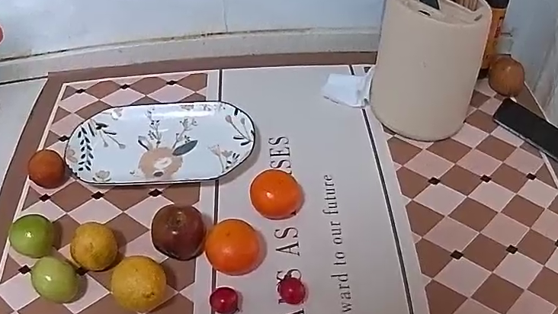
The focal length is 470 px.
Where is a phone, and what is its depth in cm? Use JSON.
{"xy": [514, 118], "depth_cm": 67.1}
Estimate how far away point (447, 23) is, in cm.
51.4
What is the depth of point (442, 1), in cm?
54.4
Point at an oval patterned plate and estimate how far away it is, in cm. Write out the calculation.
Location: (162, 142)
Endpoints: (66, 148), (255, 140)
Size in the image = sqrt((255 - 66)^2 + (148 - 140)^2) = 189 px
Physical size ≈ 28.0 cm
Depth = focal length * physical size / size in the image = 470 * 28.0 / 189 = 69.6 cm
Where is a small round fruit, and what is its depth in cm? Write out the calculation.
Location: (137, 280)
Endpoints: (110, 276), (166, 290)
Size in the image = sqrt((166 - 110)^2 + (290 - 276)^2) = 58 px
Physical size ≈ 6.3 cm
Depth = focal length * physical size / size in the image = 470 * 6.3 / 58 = 51.1 cm
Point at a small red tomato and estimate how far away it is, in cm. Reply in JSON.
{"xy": [222, 300], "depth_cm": 50.5}
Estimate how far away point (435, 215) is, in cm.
57.6
